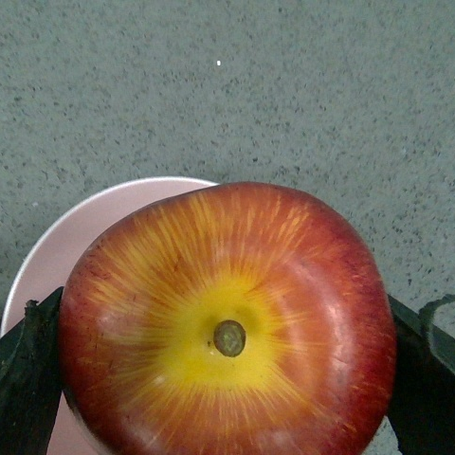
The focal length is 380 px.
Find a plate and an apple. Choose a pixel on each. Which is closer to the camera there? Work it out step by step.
Plate: pixel (48, 264), depth: about 14.0 cm
Apple: pixel (225, 326), depth: about 7.1 cm
Comparison: 7.1 < 14.0
Closer: apple
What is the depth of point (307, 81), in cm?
24.0
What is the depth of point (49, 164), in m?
0.199
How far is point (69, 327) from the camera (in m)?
0.075
